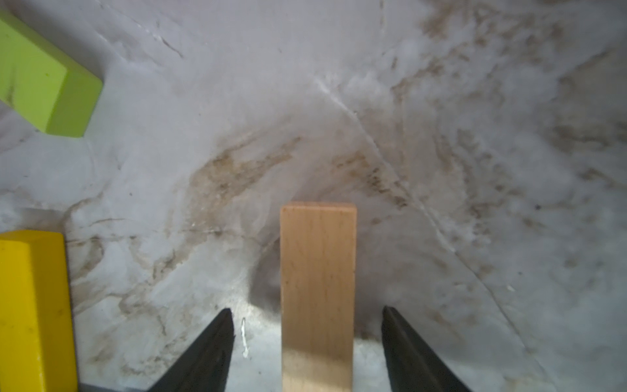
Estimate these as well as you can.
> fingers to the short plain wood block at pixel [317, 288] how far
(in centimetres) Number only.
1.9
